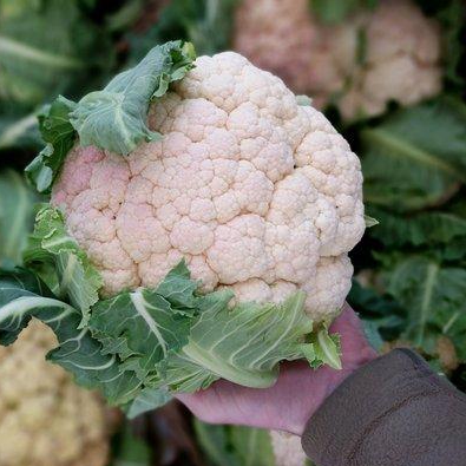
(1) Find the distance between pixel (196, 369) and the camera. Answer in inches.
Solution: 25.4
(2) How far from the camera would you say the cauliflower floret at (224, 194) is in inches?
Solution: 24.2
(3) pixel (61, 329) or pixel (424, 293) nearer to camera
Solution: pixel (61, 329)
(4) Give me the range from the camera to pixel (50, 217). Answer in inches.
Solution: 24.2
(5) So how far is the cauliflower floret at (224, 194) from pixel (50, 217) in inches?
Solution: 4.0
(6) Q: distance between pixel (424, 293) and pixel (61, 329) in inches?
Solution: 12.7
